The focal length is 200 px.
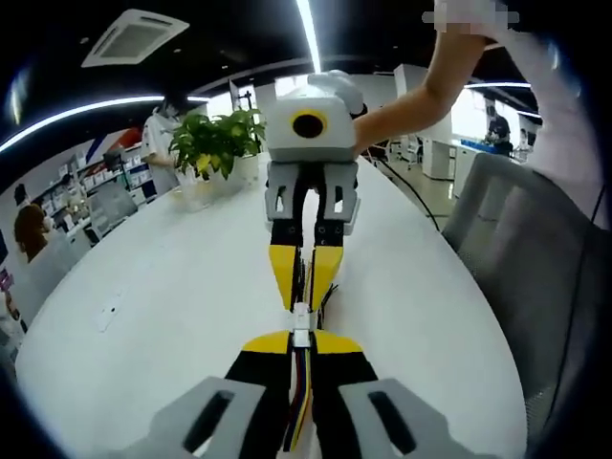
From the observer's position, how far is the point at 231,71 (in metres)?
3.835

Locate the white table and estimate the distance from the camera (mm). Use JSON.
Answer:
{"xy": [163, 277], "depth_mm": 301}

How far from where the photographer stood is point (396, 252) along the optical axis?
11.31 inches

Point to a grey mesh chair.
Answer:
[526,258]

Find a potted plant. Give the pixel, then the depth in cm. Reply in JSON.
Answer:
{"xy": [215, 143], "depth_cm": 55.2}

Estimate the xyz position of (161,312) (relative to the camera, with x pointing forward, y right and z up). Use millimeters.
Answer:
(229, -212, -111)

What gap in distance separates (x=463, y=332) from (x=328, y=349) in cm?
18.2

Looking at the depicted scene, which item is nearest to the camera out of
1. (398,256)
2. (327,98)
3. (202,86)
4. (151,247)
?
(327,98)

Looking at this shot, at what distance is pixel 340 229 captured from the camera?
15.3 centimetres

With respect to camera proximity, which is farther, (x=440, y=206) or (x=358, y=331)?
(x=440, y=206)

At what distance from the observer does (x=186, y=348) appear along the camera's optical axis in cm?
18.0

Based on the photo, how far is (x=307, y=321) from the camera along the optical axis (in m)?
0.125

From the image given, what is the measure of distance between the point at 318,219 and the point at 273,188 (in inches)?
1.98

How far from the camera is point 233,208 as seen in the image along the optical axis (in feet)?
1.775

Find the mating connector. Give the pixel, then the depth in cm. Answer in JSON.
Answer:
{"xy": [301, 311], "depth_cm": 13.3}

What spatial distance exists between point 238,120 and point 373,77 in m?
5.974

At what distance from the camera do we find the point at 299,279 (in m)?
0.155

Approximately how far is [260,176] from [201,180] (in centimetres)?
28.2

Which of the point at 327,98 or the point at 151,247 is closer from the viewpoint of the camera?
the point at 327,98

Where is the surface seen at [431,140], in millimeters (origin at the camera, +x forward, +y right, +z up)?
(2969, 2475, 1883)

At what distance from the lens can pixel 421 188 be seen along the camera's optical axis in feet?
9.534
